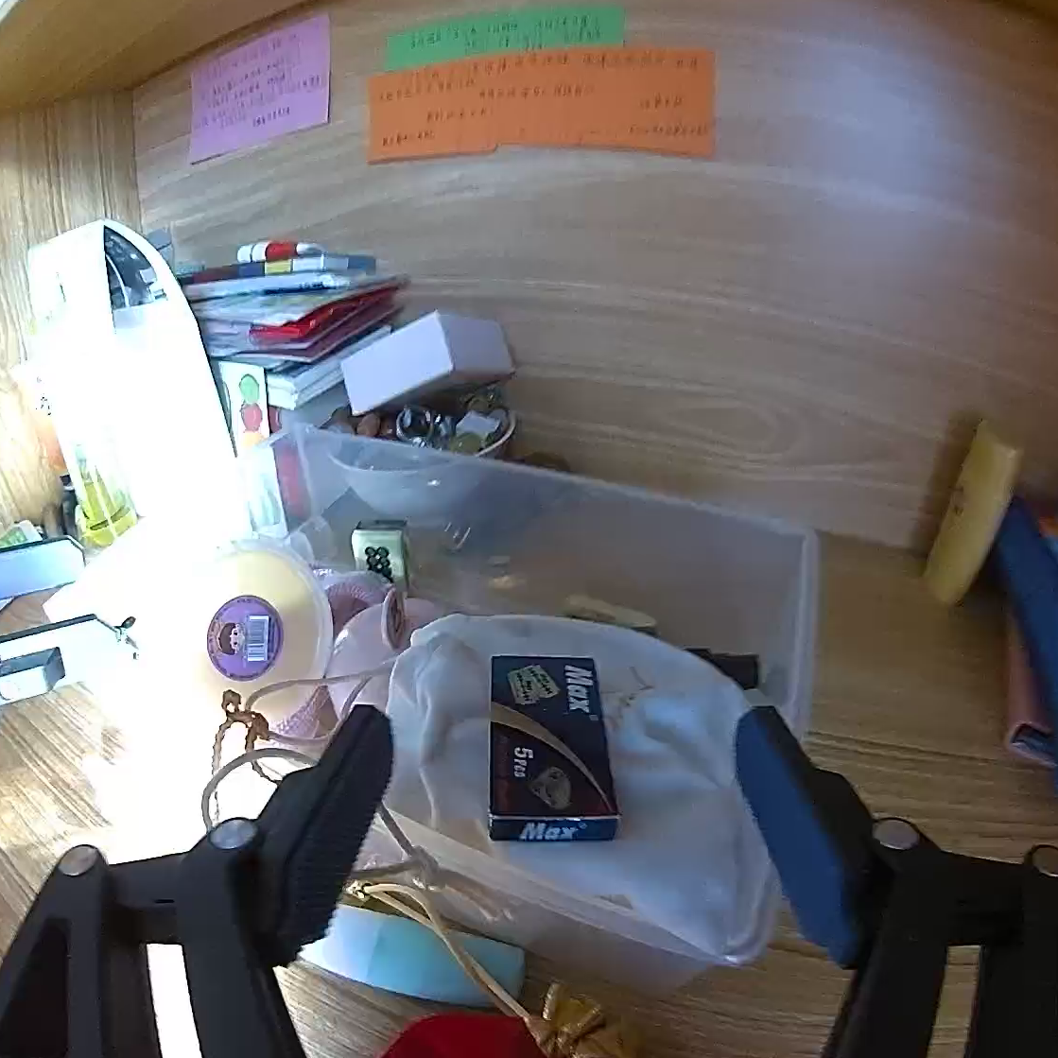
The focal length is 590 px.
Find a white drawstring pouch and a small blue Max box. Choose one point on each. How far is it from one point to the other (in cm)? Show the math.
White drawstring pouch: pixel (666, 774), depth ≈ 11.9 cm
Small blue Max box: pixel (552, 746), depth ≈ 12.3 cm
Gap across the image ≈ 2.5 cm
Depth gap = 12.3 − 11.9 = 0.4 cm
Distance = √(gap across the image² + depth gap²) = √(2.5² + 0.4²) = 2.5 cm
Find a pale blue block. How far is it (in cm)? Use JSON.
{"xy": [420, 963], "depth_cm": 13.9}
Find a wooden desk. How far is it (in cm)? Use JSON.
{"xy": [893, 730], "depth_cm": 22.0}
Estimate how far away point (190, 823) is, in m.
0.177
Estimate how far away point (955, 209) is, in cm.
20.6
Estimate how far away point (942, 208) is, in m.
0.209
